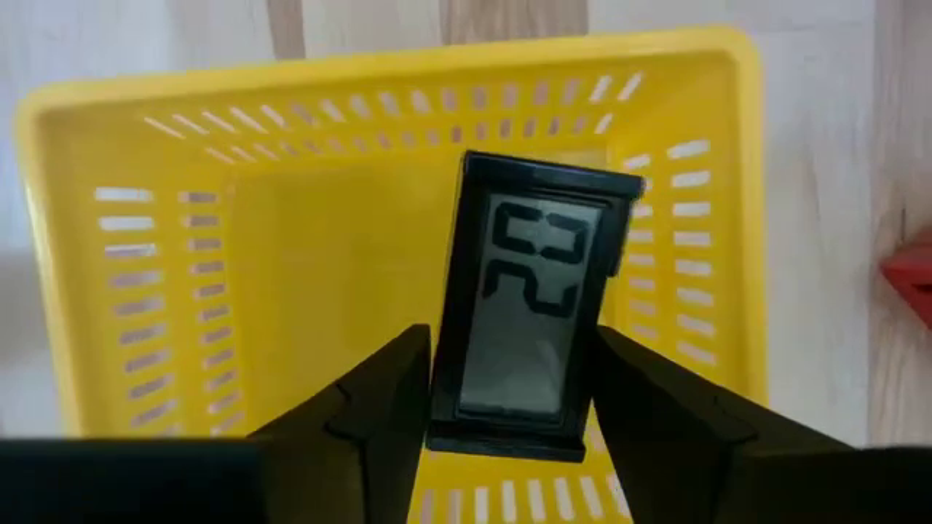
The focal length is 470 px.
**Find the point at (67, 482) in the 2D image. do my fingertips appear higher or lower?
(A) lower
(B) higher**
B

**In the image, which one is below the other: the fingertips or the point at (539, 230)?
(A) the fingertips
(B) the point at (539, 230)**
A

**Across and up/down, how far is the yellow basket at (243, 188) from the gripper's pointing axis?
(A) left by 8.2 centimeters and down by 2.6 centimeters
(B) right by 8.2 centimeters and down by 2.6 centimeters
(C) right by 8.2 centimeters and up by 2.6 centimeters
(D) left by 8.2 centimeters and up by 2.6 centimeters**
D

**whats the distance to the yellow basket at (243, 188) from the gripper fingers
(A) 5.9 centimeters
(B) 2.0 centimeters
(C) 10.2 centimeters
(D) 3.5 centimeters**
C

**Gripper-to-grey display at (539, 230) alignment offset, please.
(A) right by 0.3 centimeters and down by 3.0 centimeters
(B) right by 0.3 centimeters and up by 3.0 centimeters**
B

